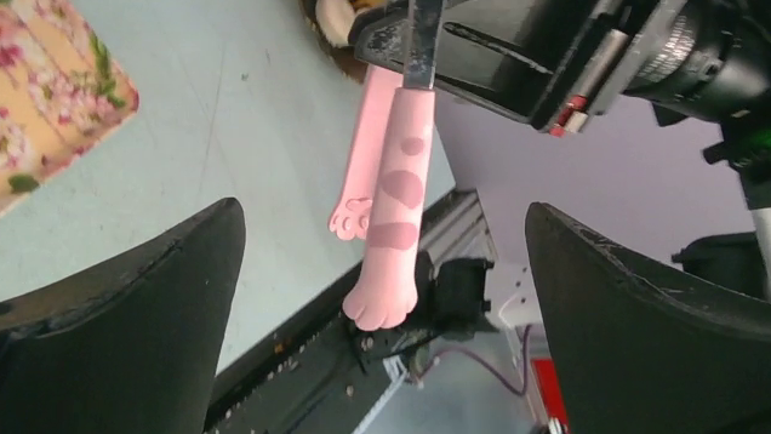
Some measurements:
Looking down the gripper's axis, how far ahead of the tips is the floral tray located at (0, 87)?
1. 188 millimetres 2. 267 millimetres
1

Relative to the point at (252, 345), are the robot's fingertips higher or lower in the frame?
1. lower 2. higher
2

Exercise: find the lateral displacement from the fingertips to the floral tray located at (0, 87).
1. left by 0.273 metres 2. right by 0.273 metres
1

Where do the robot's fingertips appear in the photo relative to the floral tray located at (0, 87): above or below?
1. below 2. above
1

